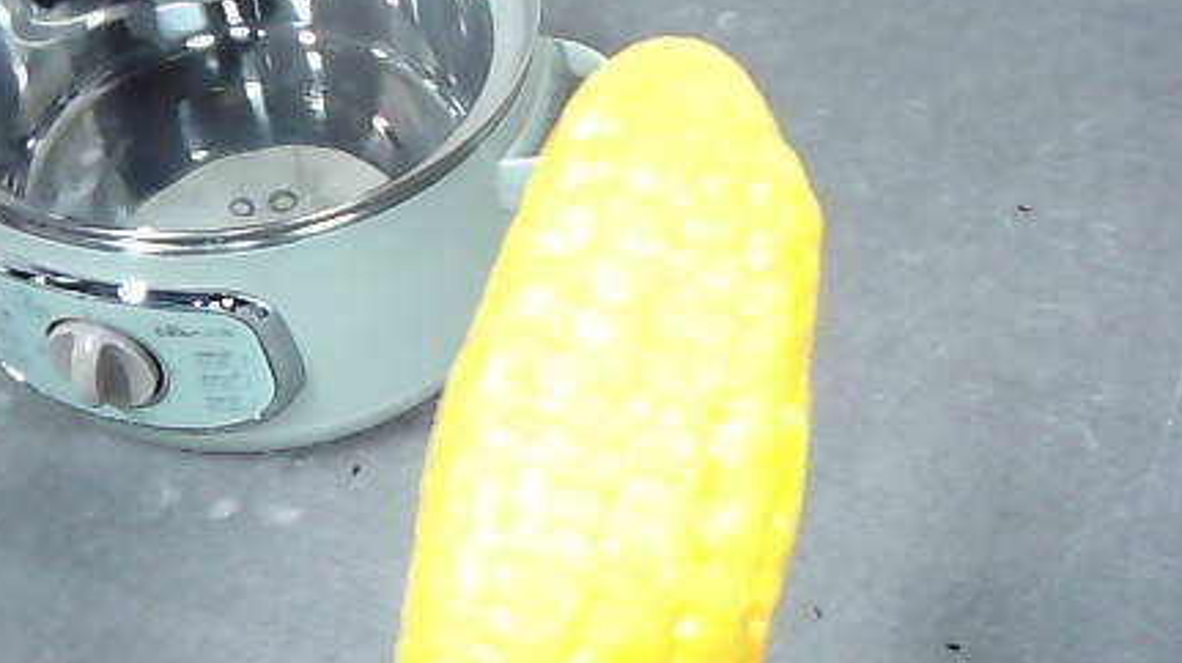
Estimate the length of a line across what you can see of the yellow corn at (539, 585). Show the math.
Physical span ≈ 3.3 cm
Opposite edges: (413, 566), (768, 620)
Span in pixels = sqrt((768 - 413)^2 + (620 - 566)^2) = 359 px
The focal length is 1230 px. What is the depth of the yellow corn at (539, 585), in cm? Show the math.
Distance from the camera = focal length * physical span / span in pixels = 1230 * 3.3 / 359 = 11.3 cm
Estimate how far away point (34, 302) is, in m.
0.415
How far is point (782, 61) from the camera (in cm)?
65.4
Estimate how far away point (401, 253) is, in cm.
42.7
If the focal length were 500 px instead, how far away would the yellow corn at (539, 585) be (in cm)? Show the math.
Distance from the camera = focal length * physical span / span in pixels = 500 * 3.3 / 359 = 4.6 cm
